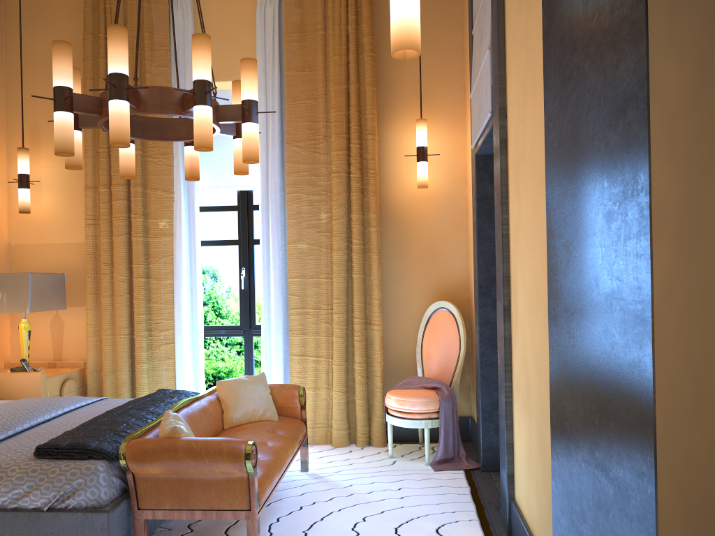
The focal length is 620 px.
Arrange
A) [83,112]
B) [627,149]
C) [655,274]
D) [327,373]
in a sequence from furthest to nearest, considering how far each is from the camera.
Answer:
[327,373] → [83,112] → [627,149] → [655,274]

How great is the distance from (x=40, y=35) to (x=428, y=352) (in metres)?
4.22

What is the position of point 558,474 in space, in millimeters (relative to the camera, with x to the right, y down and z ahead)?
(424, 407, 1303)

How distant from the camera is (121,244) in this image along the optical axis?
5.00m

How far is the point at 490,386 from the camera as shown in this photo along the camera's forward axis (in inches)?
166

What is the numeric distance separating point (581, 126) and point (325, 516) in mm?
2912

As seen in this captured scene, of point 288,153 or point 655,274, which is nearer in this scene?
point 655,274

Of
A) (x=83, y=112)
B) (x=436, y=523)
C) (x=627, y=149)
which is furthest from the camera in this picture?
(x=436, y=523)

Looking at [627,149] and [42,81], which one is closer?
[627,149]

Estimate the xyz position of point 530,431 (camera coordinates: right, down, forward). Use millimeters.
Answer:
(758, 661, 2715)

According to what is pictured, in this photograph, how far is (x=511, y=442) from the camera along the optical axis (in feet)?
10.3

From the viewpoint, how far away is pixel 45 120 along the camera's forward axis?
17.3 feet

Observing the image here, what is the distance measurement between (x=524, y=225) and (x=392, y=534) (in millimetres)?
1709

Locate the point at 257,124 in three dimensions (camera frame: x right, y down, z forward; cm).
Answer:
(-52, -81, 321)

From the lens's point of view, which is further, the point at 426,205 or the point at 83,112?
the point at 426,205

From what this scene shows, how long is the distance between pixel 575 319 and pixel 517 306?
72.4 inches

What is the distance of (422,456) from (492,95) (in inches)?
103

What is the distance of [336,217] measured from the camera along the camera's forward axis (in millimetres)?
4867

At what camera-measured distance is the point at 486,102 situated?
11.5 ft

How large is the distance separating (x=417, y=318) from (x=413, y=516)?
192cm

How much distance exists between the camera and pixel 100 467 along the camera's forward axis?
277 centimetres

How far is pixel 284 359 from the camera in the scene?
5.03 metres

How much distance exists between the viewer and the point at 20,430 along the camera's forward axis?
10.9 feet
